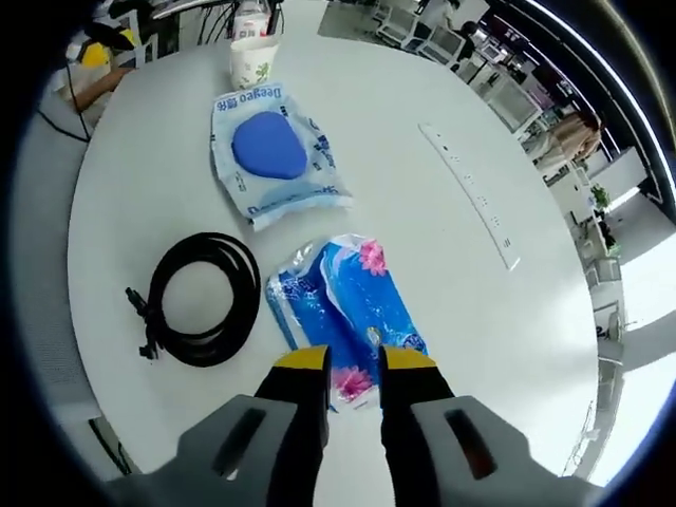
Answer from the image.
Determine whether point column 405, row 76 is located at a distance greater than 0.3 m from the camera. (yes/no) Yes
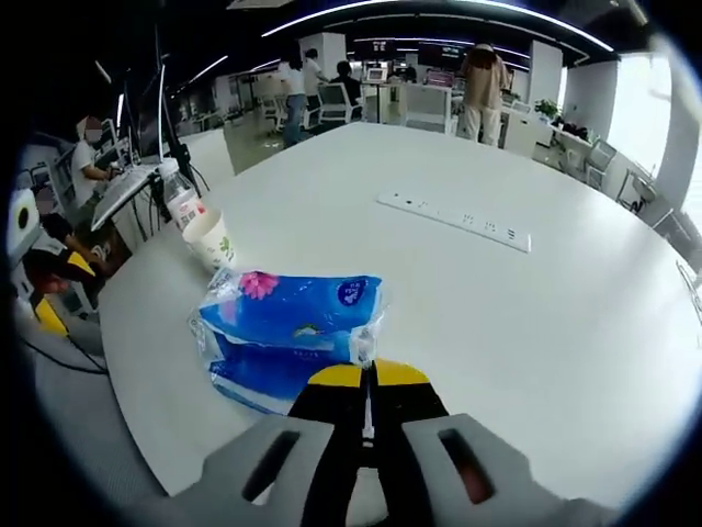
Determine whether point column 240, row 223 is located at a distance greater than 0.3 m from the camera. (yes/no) Yes
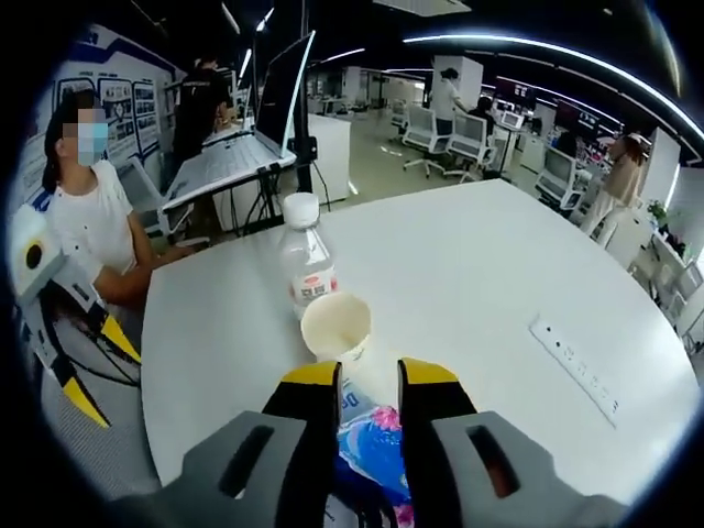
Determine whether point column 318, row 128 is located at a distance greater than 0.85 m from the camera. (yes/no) Yes
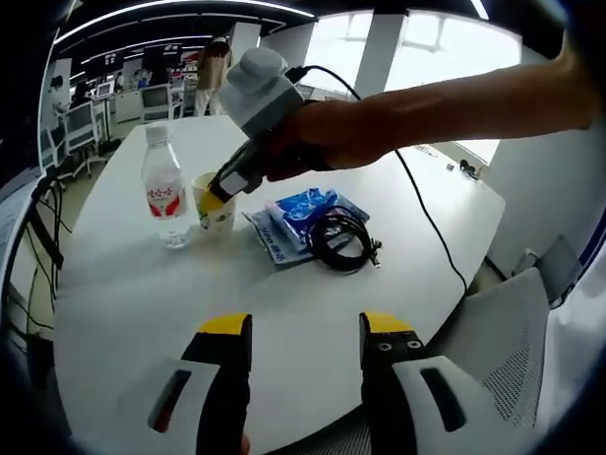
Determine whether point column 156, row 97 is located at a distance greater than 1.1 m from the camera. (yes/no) Yes
